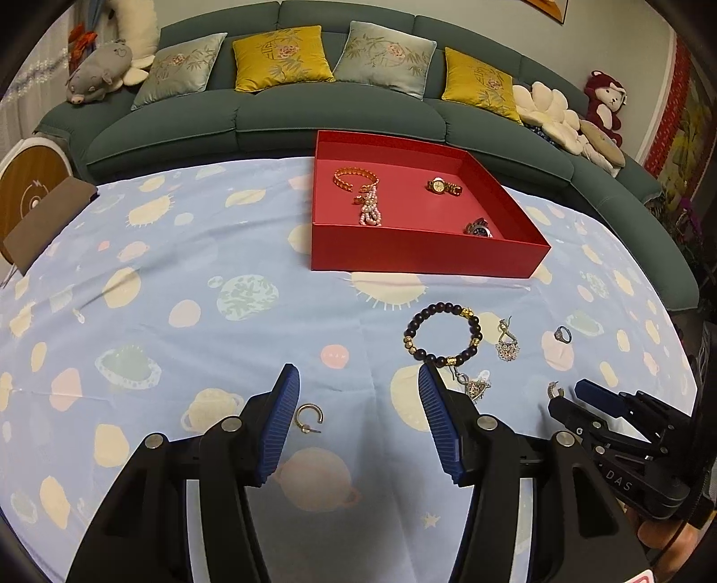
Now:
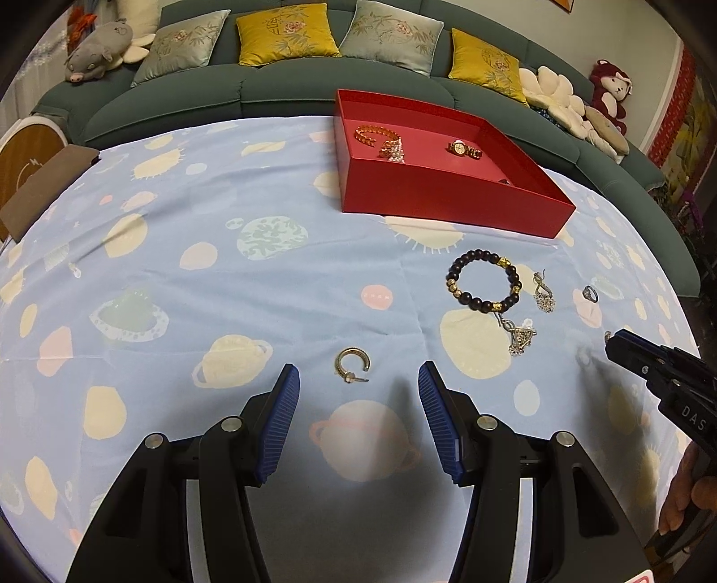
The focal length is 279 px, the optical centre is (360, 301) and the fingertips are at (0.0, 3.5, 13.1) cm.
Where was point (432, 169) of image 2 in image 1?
[396, 229]
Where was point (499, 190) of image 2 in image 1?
[466, 241]
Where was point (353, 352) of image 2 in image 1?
[310, 407]
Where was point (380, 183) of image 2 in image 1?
[344, 244]
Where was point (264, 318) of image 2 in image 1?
[237, 375]
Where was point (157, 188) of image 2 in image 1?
[149, 239]
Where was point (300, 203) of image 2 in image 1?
[274, 262]
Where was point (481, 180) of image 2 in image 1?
[445, 234]
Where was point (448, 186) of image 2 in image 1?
[411, 243]
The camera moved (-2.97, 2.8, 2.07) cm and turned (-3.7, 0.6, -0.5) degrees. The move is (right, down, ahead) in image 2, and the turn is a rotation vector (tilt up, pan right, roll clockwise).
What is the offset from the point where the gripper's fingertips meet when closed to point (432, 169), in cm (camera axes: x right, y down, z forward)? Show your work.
In image 1: (396, 229)
Lens distortion: too large to triangulate
Estimated depth ~ 18.0 cm
Right of the camera ~ 5.2 cm
Down from the camera ~ -9.5 cm
From the fingertips = (right, down, depth) - fingertips = (5.2, -9.5, 18.0) - (0.0, 3.5, 13.1) = (5.2, -13.0, 4.9) cm
Would closing now pinch that exact spot? no
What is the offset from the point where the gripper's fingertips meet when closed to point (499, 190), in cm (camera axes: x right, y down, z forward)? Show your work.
In image 1: (466, 241)
Lens distortion: too large to triangulate
Estimated depth ~ 19.7 cm
Right of the camera ~ 11.6 cm
Down from the camera ~ -9.2 cm
From the fingertips = (right, down, depth) - fingertips = (11.6, -9.2, 19.7) - (0.0, 3.5, 13.1) = (11.6, -12.7, 6.6) cm
Would closing now pinch that exact spot? no
